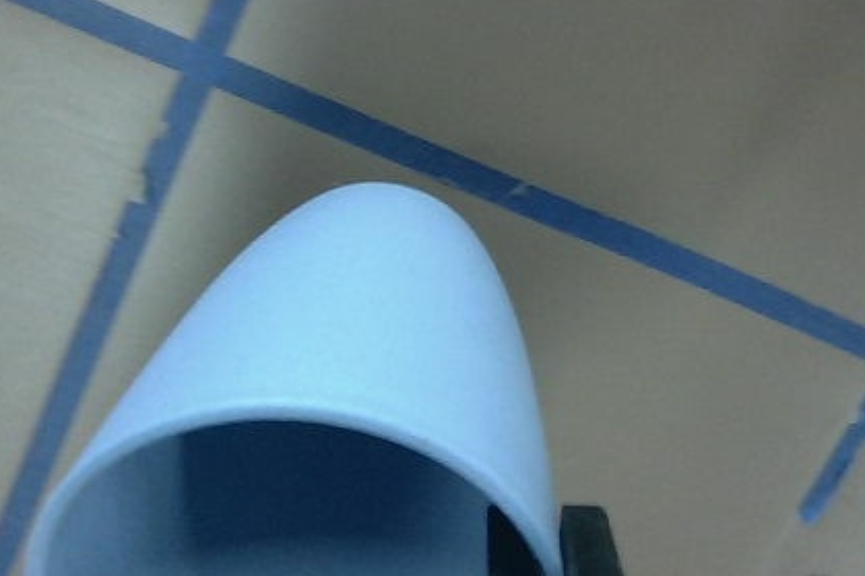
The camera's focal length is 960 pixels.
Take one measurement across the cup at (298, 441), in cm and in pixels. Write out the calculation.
True span ≈ 7.5 cm
Edge pixels: (56, 489), (534, 396)
Span in the image = √((534 - 56)² + (489 - 396)²) = 487 px
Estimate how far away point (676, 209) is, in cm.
29.4
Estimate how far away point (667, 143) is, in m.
0.289
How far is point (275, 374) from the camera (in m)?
0.130
